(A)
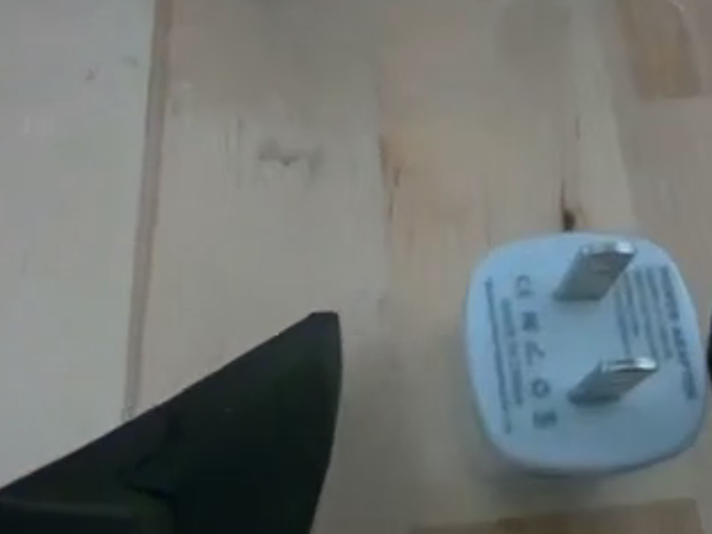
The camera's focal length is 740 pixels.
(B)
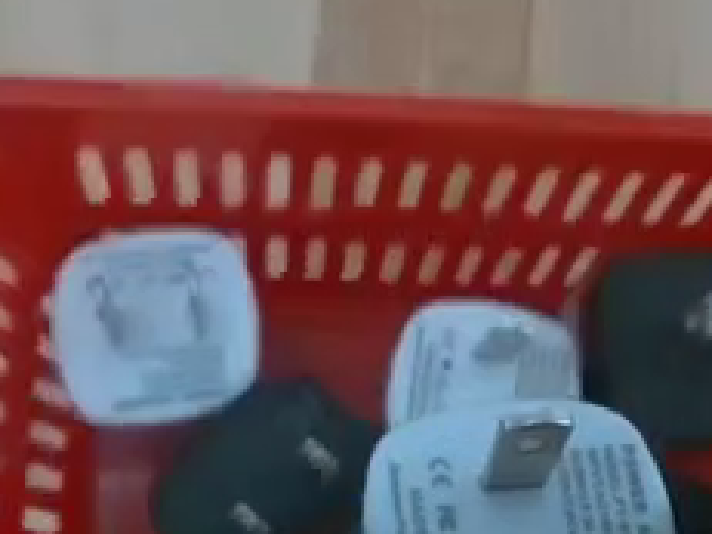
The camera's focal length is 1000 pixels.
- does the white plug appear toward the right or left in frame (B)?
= left
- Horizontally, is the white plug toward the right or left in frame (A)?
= right
